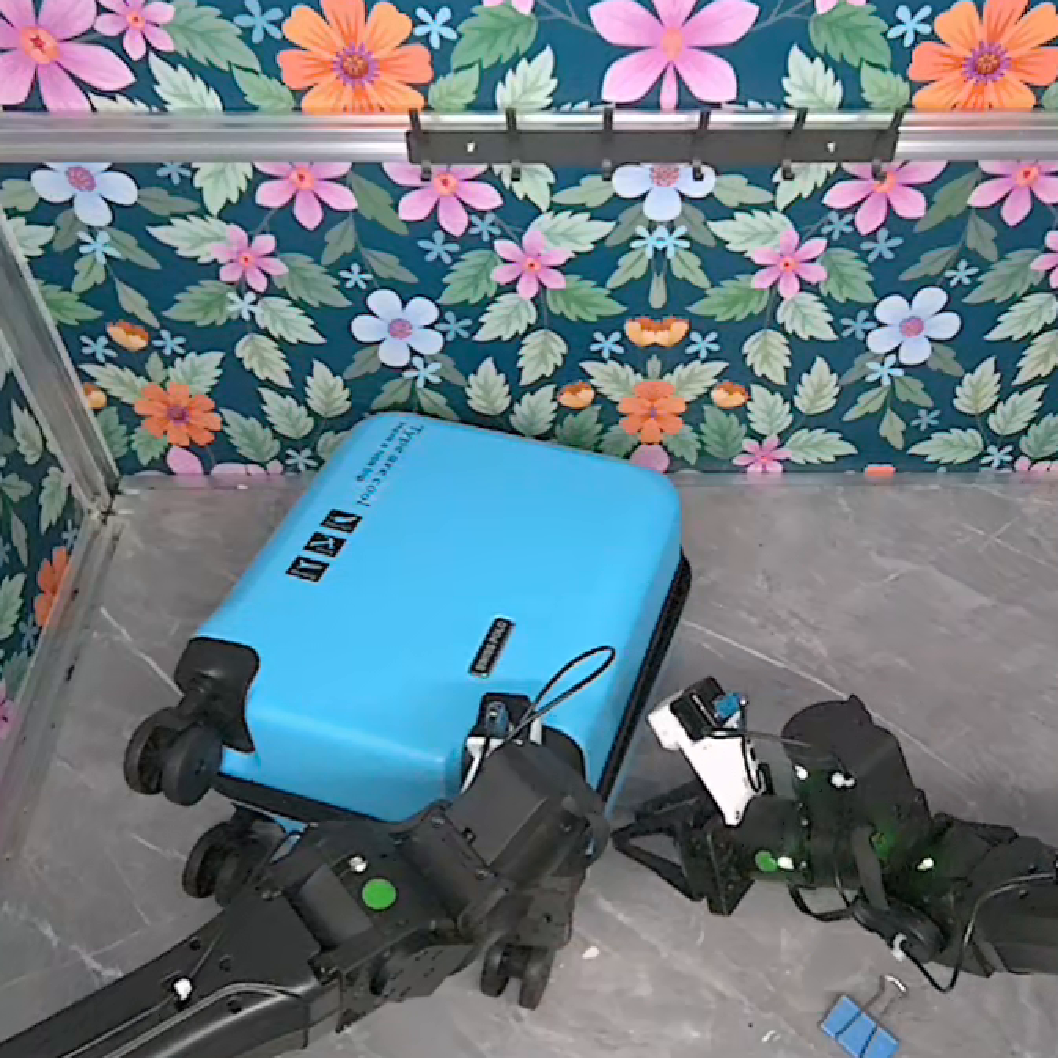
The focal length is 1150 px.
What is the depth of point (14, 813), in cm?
99.9
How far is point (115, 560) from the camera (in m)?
1.184
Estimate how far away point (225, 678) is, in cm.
80.3
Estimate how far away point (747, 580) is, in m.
1.140
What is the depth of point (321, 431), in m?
1.202
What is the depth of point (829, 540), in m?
1.176
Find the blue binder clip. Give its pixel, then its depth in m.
(863, 1032), 0.847 m
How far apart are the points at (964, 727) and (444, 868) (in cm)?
61.2
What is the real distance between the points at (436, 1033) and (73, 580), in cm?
64.2
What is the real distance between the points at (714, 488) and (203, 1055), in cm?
85.9
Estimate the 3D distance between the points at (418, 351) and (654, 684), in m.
0.430
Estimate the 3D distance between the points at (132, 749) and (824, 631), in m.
0.625
